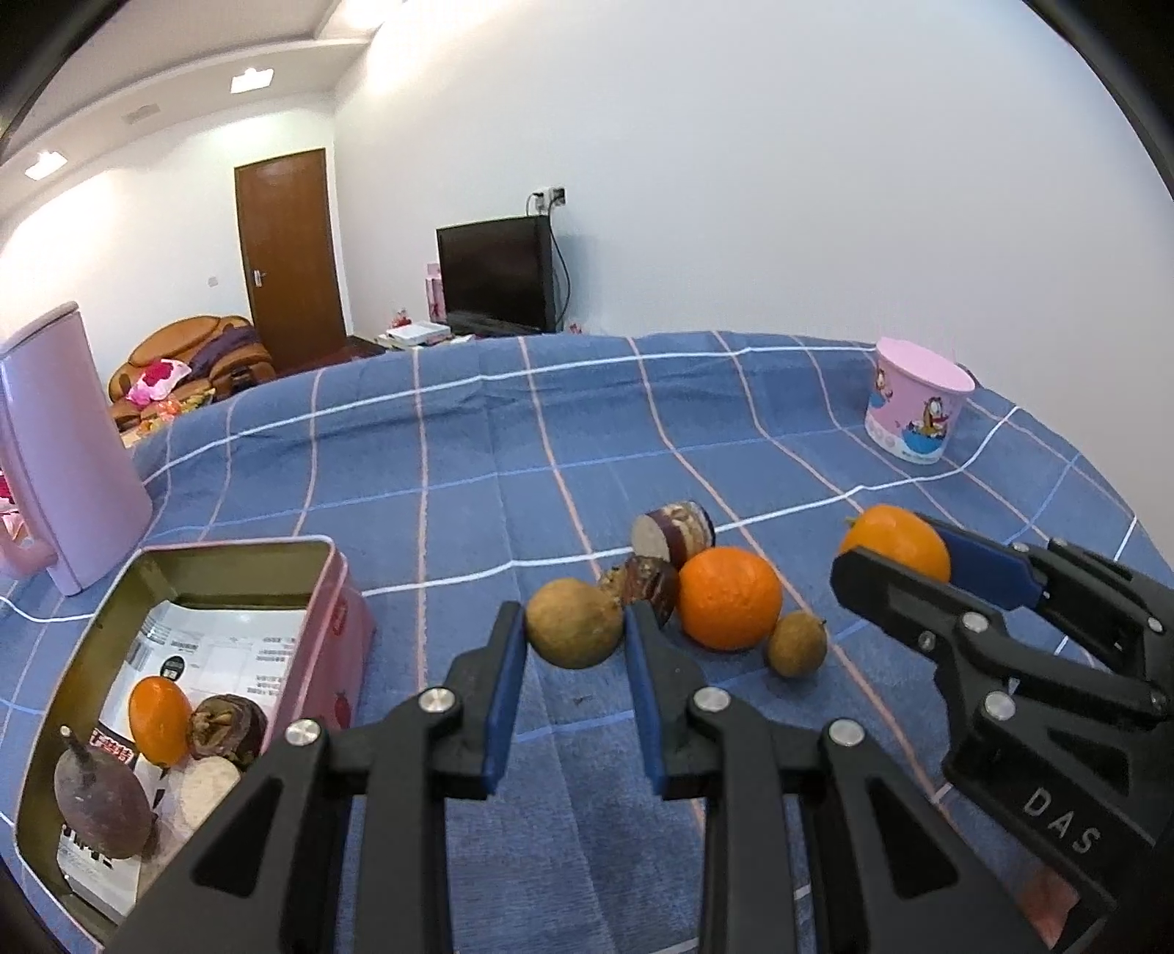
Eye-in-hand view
**From the camera's view, does the pink cartoon cup sit to the right or to the left of the television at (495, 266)?**
right

**Where the pink cartoon cup is the reference, is the small brown fruit at (572, 621) right or left of it in the photo?**
left

**Measured from the camera, is the pink cartoon cup closer or farther than the television?**
closer

**The pink cartoon cup won't move. To reach it, does the small brown fruit at (572, 621) go up or down in the image?**
up

**Taking the television as the reference, is the small brown fruit at (572, 621) farther or closer from the camera's point of view?**
closer

**Which way in the image, up or down, should the robot move the television to put it at the small brown fruit at (572, 621)?**
down

**Considering the gripper fingers open to 0.5 in, is the small brown fruit at (572, 621) too wide to fit between them? Yes or no?**
yes

